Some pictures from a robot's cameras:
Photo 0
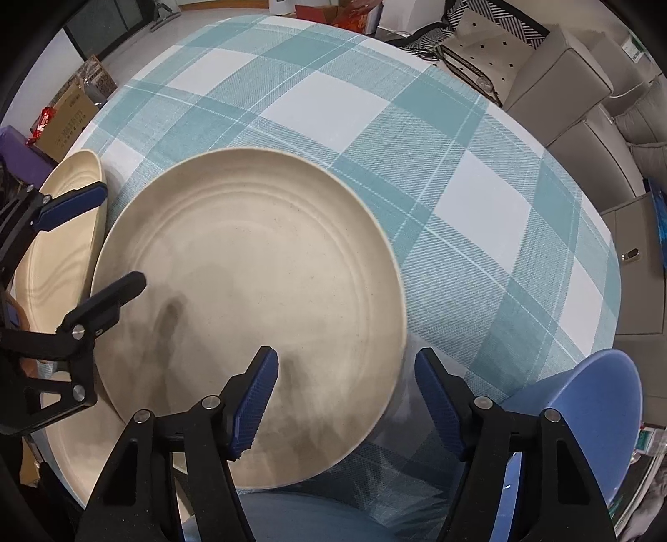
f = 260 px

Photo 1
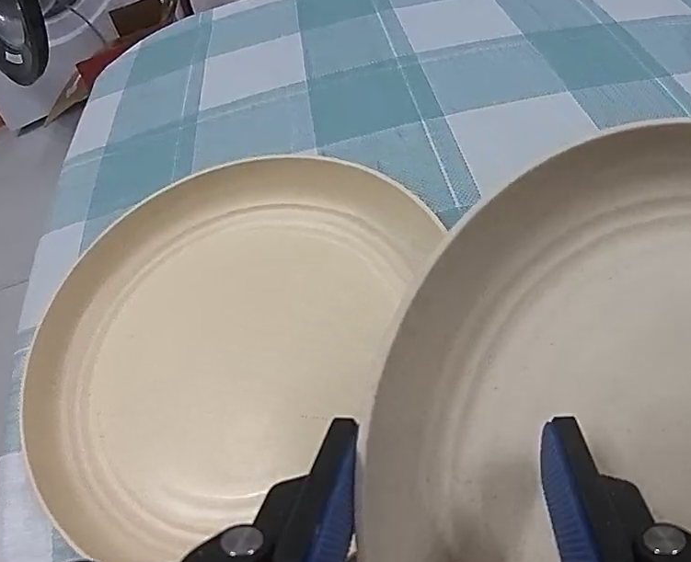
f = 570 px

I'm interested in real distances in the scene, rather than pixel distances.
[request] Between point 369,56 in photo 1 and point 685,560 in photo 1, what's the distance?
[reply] ~0.358 m
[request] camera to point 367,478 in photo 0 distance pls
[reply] ~0.136 m
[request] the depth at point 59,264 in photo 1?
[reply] ~0.306 m
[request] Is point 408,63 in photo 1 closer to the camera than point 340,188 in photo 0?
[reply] nope
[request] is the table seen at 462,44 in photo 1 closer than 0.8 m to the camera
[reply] yep
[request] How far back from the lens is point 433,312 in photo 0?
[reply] ~0.153 m
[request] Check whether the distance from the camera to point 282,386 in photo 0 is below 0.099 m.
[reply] nope
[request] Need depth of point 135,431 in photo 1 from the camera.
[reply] ~0.221 m
